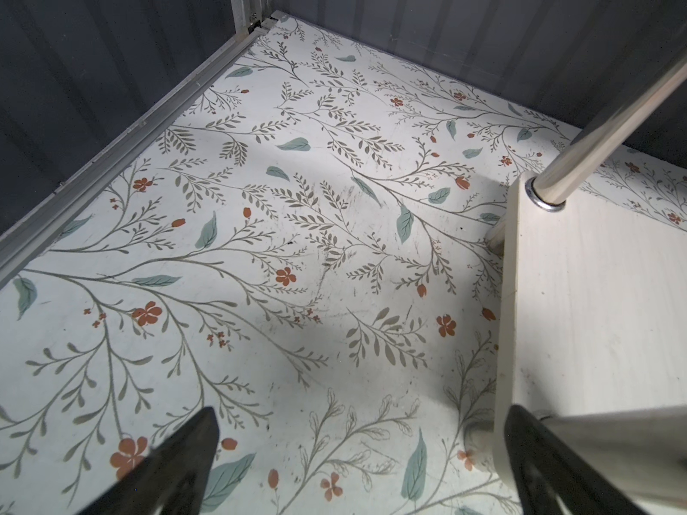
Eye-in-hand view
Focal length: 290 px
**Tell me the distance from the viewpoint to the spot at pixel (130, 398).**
6.9in

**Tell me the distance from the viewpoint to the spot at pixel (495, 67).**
15.6in

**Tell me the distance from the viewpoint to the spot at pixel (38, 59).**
9.6in

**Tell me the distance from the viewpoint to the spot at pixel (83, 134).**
11.6in

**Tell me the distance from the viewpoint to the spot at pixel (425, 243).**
9.9in

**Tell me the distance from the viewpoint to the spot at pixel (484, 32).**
14.6in

